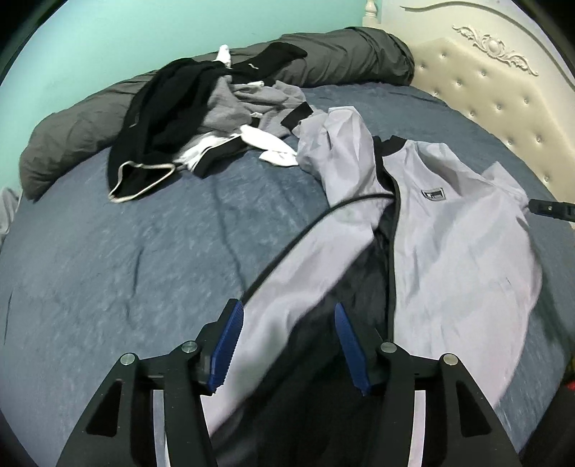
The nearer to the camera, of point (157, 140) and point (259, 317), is point (259, 317).
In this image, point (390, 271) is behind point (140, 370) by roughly seventeen centimetres.
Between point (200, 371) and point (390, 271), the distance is twenty-three centimetres.
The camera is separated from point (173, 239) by twenty-nine centimetres.
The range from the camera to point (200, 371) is seven centimetres.
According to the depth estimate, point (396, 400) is five centimetres from the camera.
